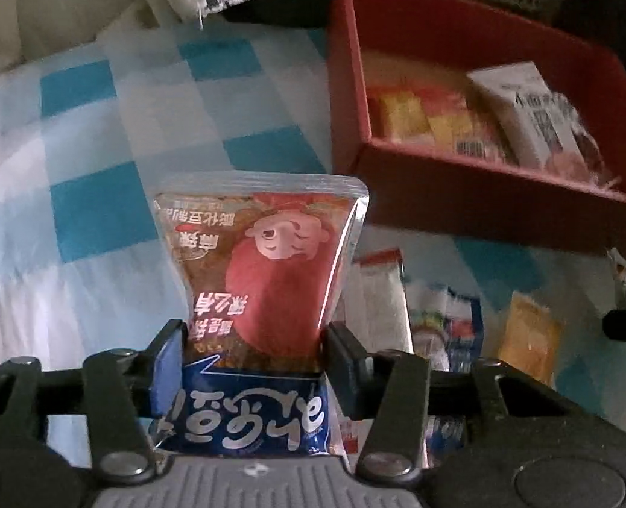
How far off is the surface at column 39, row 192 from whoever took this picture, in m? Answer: 0.226
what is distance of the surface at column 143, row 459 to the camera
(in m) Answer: 0.060
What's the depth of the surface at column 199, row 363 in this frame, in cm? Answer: 13.7
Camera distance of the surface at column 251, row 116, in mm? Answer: 287
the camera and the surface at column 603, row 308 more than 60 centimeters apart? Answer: no
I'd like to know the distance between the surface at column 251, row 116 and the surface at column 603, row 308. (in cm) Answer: 29.2
